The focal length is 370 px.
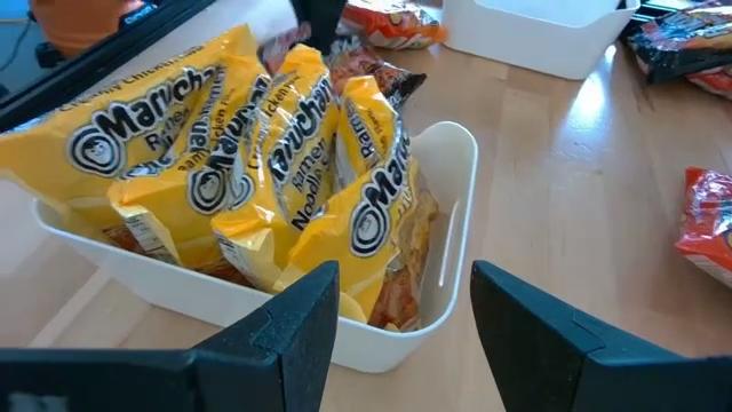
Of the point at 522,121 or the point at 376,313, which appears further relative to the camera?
the point at 522,121

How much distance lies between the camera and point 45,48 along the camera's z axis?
1.73 meters

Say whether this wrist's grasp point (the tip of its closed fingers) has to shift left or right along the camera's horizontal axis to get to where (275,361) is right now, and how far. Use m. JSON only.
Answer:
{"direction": "left", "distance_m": 0.024}

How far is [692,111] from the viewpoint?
1.299ft

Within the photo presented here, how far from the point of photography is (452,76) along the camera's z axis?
0.40 metres

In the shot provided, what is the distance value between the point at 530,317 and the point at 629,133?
1.251ft

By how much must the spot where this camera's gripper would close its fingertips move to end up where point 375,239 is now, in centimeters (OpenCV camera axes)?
(-0.8, -0.7, 4.0)

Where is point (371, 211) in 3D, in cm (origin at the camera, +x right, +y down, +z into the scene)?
(0.1, 0.0, 14.6)

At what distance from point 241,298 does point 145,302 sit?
0.347 ft

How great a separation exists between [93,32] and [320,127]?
74.73 inches

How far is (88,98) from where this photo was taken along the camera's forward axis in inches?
6.29

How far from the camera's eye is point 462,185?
21.3cm

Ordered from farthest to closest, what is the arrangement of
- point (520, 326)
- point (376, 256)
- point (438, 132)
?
point (438, 132) > point (376, 256) > point (520, 326)

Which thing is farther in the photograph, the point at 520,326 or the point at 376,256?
the point at 376,256

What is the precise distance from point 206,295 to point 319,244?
7.2 centimetres

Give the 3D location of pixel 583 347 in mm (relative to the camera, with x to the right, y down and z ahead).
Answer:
(35, 22, 59)

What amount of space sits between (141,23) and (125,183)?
0.36m

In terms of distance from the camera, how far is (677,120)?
0.38m

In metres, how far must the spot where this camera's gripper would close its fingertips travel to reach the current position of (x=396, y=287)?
0.07

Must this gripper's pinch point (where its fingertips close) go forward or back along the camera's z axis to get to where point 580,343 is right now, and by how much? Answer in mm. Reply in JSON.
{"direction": "back", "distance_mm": 49}

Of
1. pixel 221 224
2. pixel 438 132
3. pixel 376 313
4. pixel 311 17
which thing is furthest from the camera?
pixel 311 17

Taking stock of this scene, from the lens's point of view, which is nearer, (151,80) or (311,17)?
(151,80)

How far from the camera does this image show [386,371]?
0.667ft

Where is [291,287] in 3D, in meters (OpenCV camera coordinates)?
(-0.018, 0.018, 0.085)

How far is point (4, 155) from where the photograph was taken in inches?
5.48

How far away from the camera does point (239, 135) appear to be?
0.18 metres
